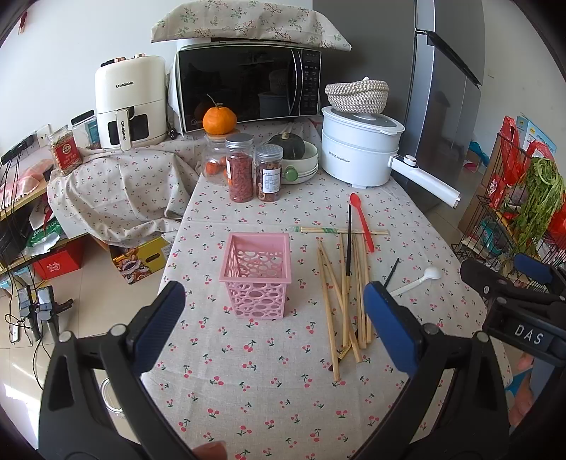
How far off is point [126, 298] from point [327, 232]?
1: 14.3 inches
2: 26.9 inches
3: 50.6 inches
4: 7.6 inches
2
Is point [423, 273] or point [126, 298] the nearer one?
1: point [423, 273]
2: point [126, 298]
1
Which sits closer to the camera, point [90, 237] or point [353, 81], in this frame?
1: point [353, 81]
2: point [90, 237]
1
